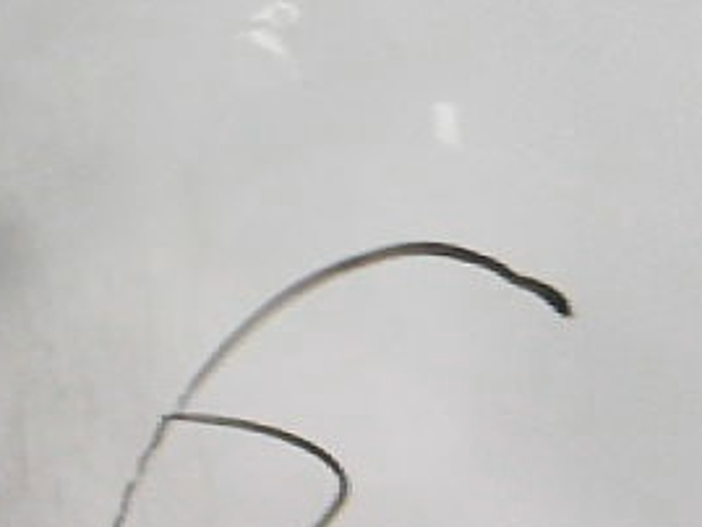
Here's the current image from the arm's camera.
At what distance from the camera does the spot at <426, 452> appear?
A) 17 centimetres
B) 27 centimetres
B
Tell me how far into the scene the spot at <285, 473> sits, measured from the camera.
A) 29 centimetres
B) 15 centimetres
A
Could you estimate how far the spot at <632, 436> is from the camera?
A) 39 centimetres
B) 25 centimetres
B
